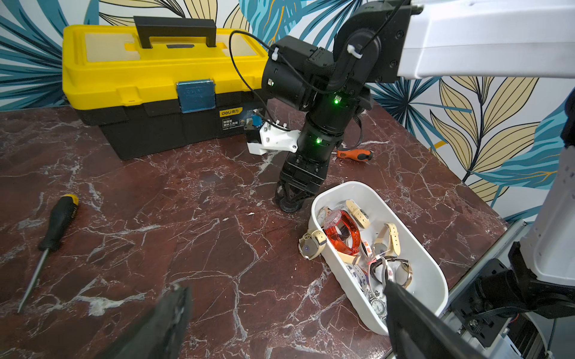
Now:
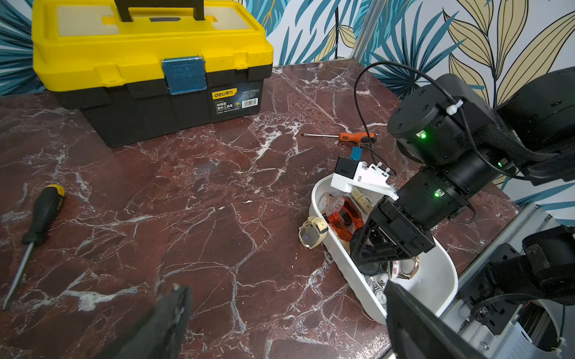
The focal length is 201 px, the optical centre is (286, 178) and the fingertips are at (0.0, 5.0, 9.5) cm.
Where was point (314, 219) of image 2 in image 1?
[314, 231]
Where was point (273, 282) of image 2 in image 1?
[273, 291]
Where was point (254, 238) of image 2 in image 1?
[256, 249]
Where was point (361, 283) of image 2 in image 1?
[357, 293]
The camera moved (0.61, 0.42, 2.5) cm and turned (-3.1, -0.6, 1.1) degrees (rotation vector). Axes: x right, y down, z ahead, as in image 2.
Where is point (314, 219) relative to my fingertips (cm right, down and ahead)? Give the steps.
Same point in image 1: (314, 231)
Lens distortion: small
Corrected for the turn = (314, 231) rotated by (3.1, 0.6, -1.1) degrees = (317, 219)
Disparity in x = 317 - 314 = 3 px, too small to triangulate
Depth ≈ 31.5 cm
Right of the camera ≈ 4.4 cm
Down from the camera ≈ 5.9 cm
Offset = (right, down, depth) - fingertips = (4.4, 5.9, 31.5) - (0.0, 5.0, 9.5) = (4.4, 0.9, 22.0) cm
Is that point where the fingertips would close? no
